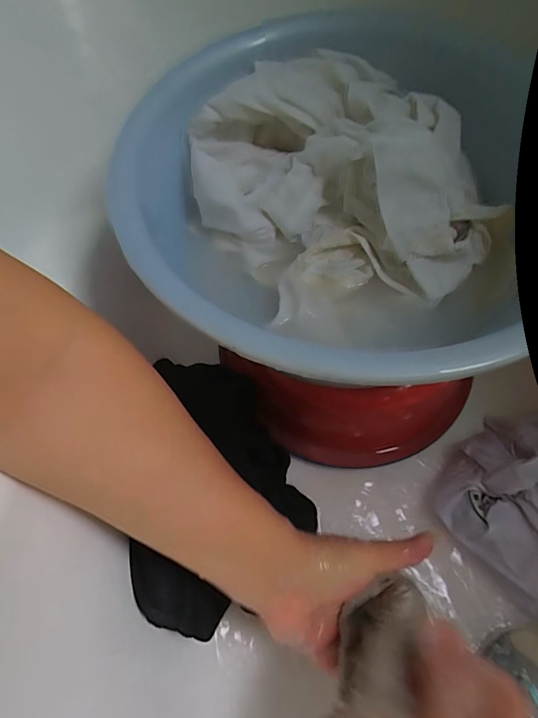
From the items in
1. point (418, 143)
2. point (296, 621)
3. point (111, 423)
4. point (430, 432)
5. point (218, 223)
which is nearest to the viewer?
point (111, 423)

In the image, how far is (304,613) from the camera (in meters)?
0.272

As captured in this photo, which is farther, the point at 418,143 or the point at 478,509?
the point at 478,509

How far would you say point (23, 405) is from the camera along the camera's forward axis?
190 millimetres

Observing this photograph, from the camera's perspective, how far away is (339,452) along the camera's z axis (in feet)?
1.340

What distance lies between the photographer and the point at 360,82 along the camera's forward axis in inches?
13.45

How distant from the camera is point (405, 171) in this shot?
0.293 metres

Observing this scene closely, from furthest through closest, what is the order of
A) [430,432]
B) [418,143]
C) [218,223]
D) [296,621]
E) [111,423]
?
[430,432], [218,223], [418,143], [296,621], [111,423]

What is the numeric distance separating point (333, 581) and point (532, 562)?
0.658 ft

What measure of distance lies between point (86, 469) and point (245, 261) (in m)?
0.205

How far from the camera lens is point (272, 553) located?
0.258 metres

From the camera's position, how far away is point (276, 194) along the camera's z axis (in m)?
0.333

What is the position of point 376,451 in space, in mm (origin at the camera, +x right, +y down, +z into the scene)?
(107, 92, 405)

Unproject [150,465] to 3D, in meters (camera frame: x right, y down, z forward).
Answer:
(-0.064, 0.057, 0.219)

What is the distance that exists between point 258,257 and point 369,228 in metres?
0.094

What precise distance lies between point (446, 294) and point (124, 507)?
0.273 meters

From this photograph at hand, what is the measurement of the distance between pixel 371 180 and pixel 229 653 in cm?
40.7

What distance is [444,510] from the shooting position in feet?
1.282

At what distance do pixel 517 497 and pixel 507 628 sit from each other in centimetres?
11.4

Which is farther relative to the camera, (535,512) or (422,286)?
(535,512)

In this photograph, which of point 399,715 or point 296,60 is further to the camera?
point 296,60

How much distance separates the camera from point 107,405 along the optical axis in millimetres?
208

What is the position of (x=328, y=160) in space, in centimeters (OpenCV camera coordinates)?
(4.8, -16.0, 32.6)
